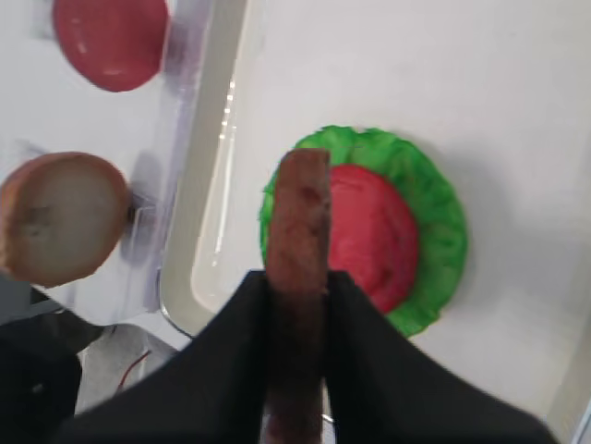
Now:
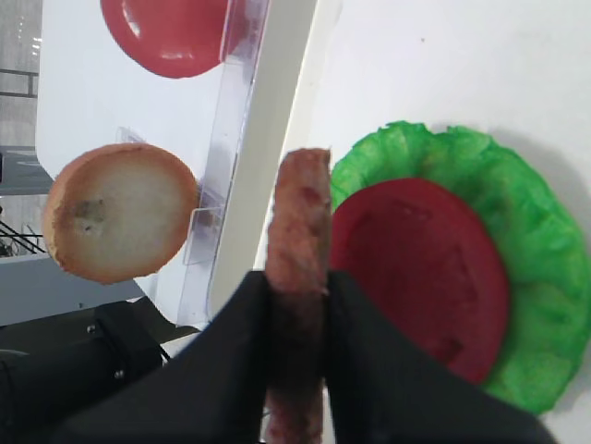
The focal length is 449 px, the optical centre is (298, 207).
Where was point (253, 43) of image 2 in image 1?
[181, 63]
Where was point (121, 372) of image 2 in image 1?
[39, 385]
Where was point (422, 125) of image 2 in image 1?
[349, 128]
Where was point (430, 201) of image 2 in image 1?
[359, 178]
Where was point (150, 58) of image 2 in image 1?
[95, 74]
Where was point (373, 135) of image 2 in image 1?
[311, 136]
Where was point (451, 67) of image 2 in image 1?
[356, 87]
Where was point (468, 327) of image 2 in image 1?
[391, 258]
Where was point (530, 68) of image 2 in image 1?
[409, 89]
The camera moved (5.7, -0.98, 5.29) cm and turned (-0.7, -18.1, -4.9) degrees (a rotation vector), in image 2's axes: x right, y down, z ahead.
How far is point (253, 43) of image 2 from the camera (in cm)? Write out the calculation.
Same point in image 1: (181, 63)
Lens distortion: small
With the camera's turn undone = (181, 63) rotated by (0.7, 18.1, 4.9) degrees = (338, 58)
Disparity in x = 338 - 253 = 85 px
Pixels from centre = 338 - 298 = 40 px
Depth = (focal length · move right - pixels from centre · move ahead) / disparity = (449 · 5.7 - 40 · 5.29) / 85 = (2559.3 - 211.6) / 85 = 2347.7 / 85 = 27.6 cm
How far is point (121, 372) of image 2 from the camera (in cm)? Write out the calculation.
Same point in image 1: (39, 385)
Lens distortion: small
With the camera's turn undone = (39, 385) rotated by (0.7, 18.1, 4.9) degrees = (192, 344)
Disparity in x = 192 - 121 = 71 px
Pixels from centre = 192 - 298 = -106 px
Depth = (focal length · move right - pixels from centre · move ahead) / disparity = (449 · 5.7 - (-106) · 5.29) / 71 = (2559.3 - (-560.74)) / 71 = 3120.04 / 71 = 43.9 cm
